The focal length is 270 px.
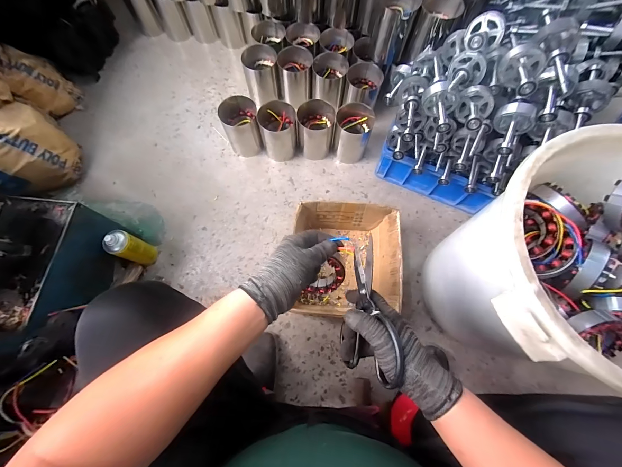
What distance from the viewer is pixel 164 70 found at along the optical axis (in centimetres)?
108.2

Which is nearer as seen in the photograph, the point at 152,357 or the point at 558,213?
the point at 152,357

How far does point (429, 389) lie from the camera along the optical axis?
311mm

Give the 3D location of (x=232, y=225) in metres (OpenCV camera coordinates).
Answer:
(-0.253, -0.025, 0.880)

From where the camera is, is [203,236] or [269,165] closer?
[203,236]

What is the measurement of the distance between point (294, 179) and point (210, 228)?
1.060 ft

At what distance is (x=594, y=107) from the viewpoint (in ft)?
1.935

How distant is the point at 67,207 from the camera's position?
619mm

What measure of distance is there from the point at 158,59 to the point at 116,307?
114.2 cm

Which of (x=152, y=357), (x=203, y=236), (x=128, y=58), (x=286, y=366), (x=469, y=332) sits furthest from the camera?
(x=128, y=58)

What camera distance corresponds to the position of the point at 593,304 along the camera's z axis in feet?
1.644

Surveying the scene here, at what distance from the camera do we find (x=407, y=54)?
893 millimetres

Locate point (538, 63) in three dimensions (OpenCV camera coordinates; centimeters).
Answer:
(46.4, -34.7, 55.4)

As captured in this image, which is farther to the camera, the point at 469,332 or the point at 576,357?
the point at 469,332

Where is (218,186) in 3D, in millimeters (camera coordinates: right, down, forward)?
(-315, -159, 919)

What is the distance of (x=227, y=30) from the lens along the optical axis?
107.7cm

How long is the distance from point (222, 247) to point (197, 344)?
22.73 inches

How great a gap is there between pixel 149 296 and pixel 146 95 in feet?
3.163

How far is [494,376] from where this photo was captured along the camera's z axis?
2.467 feet

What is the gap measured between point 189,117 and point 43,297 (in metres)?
0.725

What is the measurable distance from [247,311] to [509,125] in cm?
67.4

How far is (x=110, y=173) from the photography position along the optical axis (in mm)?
910

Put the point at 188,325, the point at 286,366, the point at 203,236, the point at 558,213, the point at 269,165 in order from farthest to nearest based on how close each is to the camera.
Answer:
the point at 269,165 > the point at 203,236 > the point at 286,366 > the point at 558,213 > the point at 188,325
